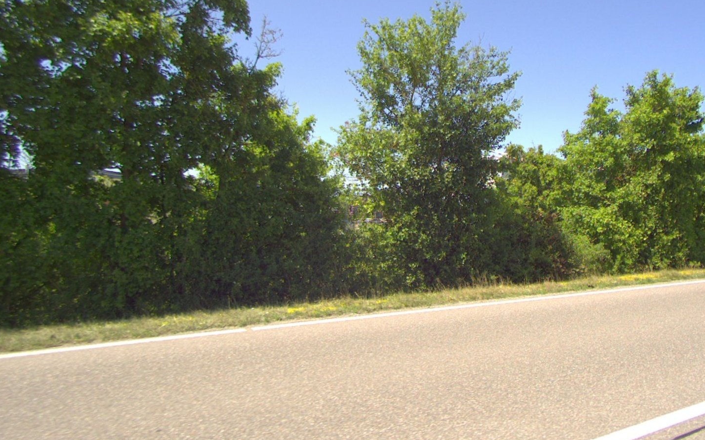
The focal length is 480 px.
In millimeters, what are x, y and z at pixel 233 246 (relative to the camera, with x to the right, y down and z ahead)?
(-2092, 454, 8587)

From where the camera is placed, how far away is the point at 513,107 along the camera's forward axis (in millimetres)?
10963

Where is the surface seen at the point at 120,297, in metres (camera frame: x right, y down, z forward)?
(-3.63, 1.17, 7.68)

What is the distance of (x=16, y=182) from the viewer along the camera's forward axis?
22.9 feet

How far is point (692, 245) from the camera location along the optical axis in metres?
15.3

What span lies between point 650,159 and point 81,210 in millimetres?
15236

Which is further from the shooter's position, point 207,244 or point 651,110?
point 651,110

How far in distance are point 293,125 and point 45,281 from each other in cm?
548

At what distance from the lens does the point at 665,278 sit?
35.3 feet

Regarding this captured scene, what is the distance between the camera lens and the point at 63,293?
23.7 ft

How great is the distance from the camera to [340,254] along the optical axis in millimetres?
9736

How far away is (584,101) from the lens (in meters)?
16.2

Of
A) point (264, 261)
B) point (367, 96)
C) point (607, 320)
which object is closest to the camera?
point (607, 320)

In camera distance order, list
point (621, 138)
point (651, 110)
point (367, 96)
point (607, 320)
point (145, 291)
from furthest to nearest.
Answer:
point (621, 138) > point (651, 110) > point (367, 96) > point (145, 291) > point (607, 320)

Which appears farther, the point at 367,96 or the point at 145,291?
the point at 367,96

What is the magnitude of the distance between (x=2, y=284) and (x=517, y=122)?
10410 millimetres

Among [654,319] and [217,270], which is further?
[217,270]

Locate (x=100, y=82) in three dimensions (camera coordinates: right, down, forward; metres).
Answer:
(-3.52, -1.85, 6.81)

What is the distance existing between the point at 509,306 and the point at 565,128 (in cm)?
1206

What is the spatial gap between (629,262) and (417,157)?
308 inches

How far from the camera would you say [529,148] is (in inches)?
921

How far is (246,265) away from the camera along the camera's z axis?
8578 millimetres

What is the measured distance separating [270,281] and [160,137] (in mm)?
2969
